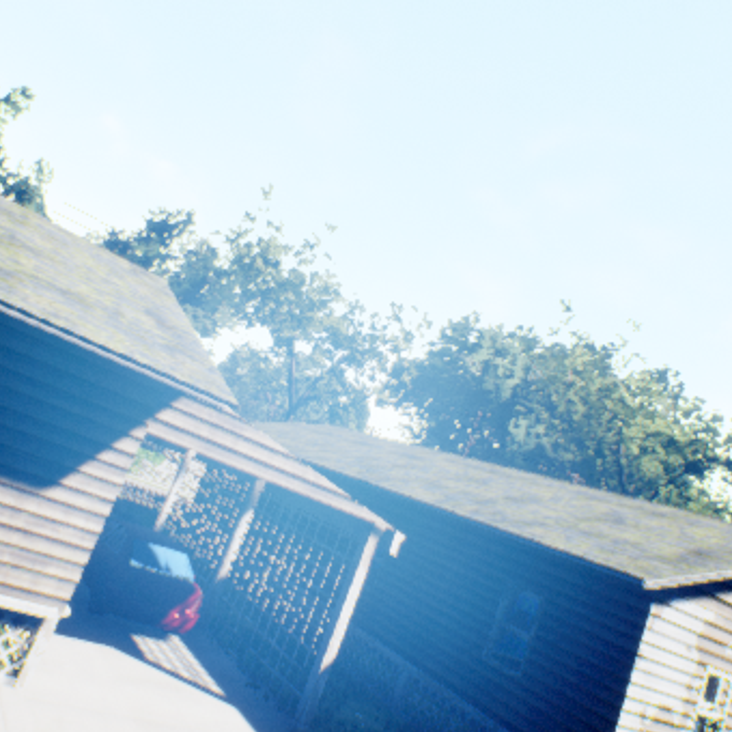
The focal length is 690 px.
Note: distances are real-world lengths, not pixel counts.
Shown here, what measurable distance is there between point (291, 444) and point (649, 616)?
13535 millimetres

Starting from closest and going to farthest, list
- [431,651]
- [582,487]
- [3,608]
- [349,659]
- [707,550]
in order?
1. [3,608]
2. [707,550]
3. [431,651]
4. [349,659]
5. [582,487]

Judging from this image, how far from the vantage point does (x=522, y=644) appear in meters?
24.9

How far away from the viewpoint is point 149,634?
13.7 metres

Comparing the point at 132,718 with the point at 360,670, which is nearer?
the point at 132,718

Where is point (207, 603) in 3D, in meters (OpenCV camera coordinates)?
(-3.65, 5.40, 15.73)

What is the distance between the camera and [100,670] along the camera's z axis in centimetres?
1082

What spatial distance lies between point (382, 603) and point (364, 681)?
178 centimetres

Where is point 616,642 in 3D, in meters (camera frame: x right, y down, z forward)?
(4.29, 4.77, 12.37)

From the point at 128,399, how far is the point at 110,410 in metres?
0.28

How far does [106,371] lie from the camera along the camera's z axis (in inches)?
373

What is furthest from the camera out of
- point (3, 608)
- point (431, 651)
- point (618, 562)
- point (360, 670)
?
point (360, 670)

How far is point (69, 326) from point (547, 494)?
1364cm

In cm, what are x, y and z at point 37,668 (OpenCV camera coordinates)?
(-479, 438, 992)

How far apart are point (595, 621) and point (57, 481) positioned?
9543mm

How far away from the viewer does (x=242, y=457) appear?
35.0 ft

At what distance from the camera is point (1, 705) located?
27.7 feet

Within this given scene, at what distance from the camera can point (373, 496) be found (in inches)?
757

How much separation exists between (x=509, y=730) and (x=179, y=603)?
6673 millimetres

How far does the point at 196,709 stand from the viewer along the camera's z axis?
35.9 ft

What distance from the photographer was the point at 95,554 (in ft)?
47.8

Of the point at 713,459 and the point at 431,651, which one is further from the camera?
the point at 713,459

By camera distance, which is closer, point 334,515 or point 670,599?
point 670,599
